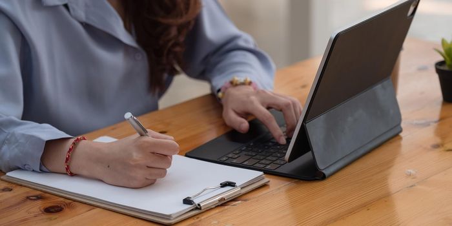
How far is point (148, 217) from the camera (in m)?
1.265
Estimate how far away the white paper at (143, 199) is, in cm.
130.0
